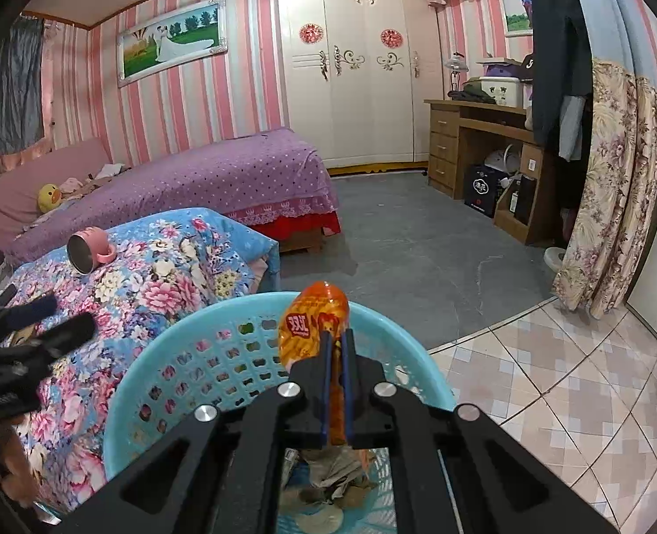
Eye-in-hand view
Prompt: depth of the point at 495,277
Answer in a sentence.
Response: The point at 495,277 has a depth from the camera of 101.1 centimeters.

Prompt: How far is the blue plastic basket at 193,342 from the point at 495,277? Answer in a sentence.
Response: The real-world distance between the blue plastic basket at 193,342 and the point at 495,277 is approximately 115.9 centimeters.

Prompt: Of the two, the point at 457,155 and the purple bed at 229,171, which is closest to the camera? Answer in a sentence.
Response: Depth-wise, of the point at 457,155 and the purple bed at 229,171, the nearer is the purple bed at 229,171.

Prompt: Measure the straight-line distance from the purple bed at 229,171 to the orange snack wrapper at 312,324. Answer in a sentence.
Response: The segment joining the purple bed at 229,171 and the orange snack wrapper at 312,324 has a length of 98.8 centimeters.

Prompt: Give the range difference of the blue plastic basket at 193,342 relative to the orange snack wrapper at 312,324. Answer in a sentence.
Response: Subtracting the depth of the orange snack wrapper at 312,324 from that of the blue plastic basket at 193,342 gives 8.5 centimeters.

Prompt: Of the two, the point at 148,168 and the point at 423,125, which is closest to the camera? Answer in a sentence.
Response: Depth-wise, of the point at 148,168 and the point at 423,125, the nearer is the point at 148,168.

